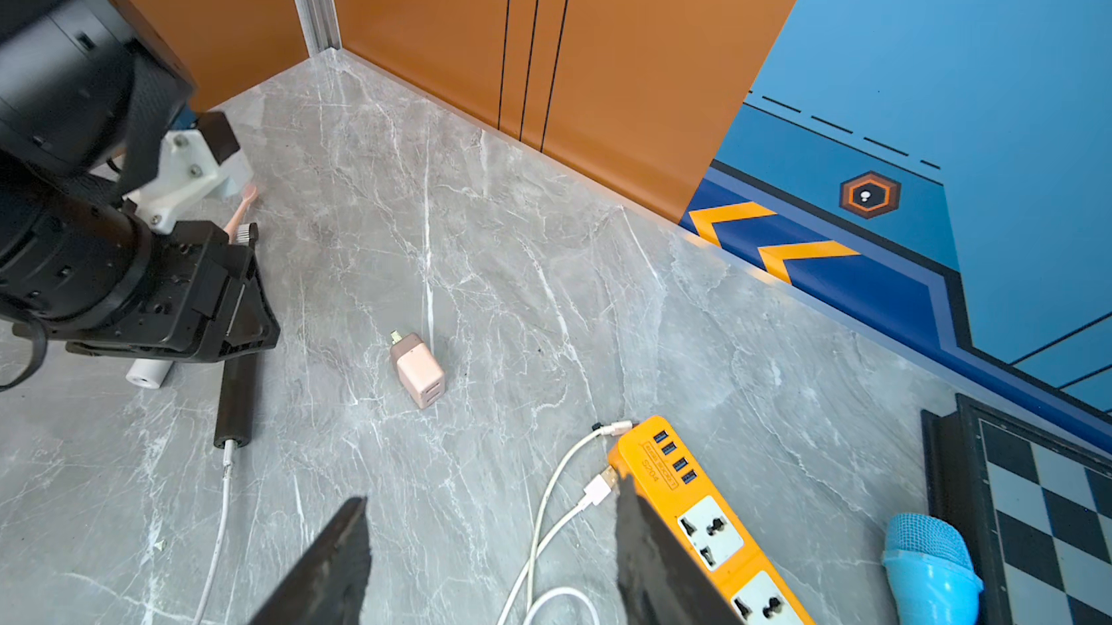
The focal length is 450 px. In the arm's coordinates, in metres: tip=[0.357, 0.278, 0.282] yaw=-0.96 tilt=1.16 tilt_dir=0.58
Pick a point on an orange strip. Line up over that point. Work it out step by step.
Orange strip: pixel (721, 537)
Spot straight below the gripper: (474, 618)
Error right in the picture ~ 0.169 m
Error up in the picture ~ 0.042 m
Picture right, in the arm's axes = (cos(yaw), sin(yaw)) = (cos(-0.96), sin(-0.96)) = (0.574, -0.819)
Picture up, in the arm's axes = (-sin(yaw), cos(yaw)) = (0.819, 0.574)
Move = error right * picture right + error up * picture up = 0.169 * (0.574, -0.819) + 0.042 * (0.819, 0.574) = (0.131, -0.114) m
Target = tip + move = (0.357, 0.278) + (0.131, -0.114) = (0.488, 0.164) m
Distance to move = sqrt(0.131**2 + (-0.114)**2) = 0.174 m
Already lined up (within 0.02 m)? 0.174 >= 0.02, so no
